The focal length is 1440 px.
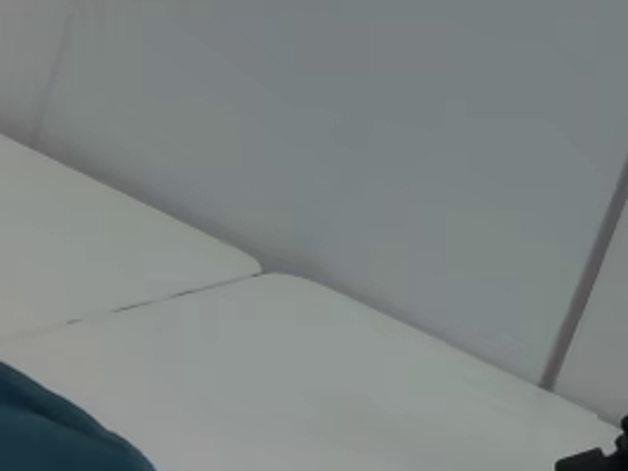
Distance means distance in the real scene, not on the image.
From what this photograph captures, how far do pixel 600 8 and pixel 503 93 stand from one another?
2.92 inches

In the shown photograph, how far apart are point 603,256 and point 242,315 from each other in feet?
0.686

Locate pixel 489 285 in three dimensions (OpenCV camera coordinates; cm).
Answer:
(10.4, 2.9, 86.1)

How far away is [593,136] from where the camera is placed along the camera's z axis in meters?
0.825

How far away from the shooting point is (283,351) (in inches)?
30.03

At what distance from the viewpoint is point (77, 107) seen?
975 millimetres

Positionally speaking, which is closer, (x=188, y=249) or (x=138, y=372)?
(x=138, y=372)

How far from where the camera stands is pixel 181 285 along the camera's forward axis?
0.809 m

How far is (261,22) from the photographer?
0.908m

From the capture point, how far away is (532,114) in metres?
0.838

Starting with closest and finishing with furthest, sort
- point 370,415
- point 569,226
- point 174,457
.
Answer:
1. point 174,457
2. point 370,415
3. point 569,226

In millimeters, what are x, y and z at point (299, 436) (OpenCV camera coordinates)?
(-7, 91, 663)

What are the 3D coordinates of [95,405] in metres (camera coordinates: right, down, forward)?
(-0.093, 0.073, 0.619)

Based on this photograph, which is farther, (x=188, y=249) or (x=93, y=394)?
(x=188, y=249)

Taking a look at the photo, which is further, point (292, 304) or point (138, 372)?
point (292, 304)

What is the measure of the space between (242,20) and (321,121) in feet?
0.280

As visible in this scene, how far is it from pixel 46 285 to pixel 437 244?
0.251 m

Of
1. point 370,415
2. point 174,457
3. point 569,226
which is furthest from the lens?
point 569,226

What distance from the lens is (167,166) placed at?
0.948 metres

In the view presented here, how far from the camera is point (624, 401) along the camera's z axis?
0.835 metres

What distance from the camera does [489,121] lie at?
33.44 inches

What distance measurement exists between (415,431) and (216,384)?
0.103 meters

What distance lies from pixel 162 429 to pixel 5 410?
8.0 cm
